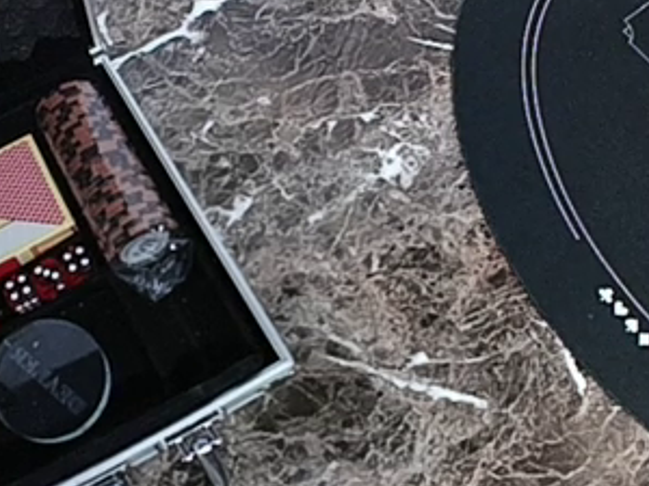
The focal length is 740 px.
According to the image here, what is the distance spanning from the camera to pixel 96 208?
1.141ft

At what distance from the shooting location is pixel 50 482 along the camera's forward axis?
0.296 m

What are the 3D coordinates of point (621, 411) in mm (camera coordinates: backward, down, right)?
(-366, 87, 159)

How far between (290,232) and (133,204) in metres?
0.088

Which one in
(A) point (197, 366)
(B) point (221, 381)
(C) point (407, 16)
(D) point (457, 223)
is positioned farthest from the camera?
(C) point (407, 16)

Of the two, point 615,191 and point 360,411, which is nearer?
point 360,411

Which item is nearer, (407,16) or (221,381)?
(221,381)

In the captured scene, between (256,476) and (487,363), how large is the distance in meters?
0.130

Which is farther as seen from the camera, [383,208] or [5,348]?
[383,208]

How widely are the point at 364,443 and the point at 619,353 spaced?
0.485 feet

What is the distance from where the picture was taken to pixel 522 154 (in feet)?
1.390

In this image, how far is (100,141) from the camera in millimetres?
358

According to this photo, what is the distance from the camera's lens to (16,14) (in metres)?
0.337

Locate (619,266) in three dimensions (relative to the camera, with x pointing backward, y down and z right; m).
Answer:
(-0.399, 0.013, 0.167)

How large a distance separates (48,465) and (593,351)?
10.95 inches

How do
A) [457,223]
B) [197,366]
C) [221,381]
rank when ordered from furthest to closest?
[457,223] > [197,366] > [221,381]

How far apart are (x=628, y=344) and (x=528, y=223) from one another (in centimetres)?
8.7

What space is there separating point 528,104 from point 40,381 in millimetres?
321

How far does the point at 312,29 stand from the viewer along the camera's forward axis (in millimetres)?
454

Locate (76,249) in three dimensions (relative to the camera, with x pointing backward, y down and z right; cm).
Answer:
(-35.5, 0.3, -12.3)

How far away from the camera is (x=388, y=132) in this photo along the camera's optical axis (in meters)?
0.425

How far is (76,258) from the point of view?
35.4 centimetres

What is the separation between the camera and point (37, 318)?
1.137 feet
